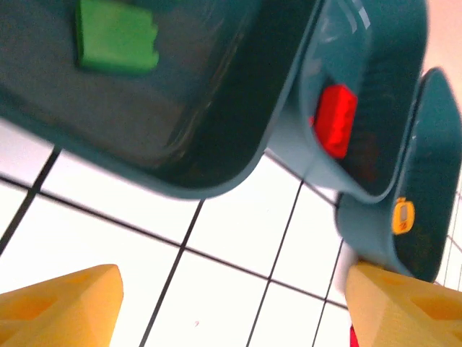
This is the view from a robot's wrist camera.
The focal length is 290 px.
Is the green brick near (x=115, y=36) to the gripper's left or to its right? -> left
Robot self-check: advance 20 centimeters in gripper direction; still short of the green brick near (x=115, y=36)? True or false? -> false
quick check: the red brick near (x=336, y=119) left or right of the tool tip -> right
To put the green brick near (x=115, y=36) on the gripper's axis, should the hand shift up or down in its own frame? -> up
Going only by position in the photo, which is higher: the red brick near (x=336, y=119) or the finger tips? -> the red brick near (x=336, y=119)
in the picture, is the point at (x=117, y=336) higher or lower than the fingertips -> lower
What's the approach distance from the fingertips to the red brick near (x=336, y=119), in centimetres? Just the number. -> 20.4
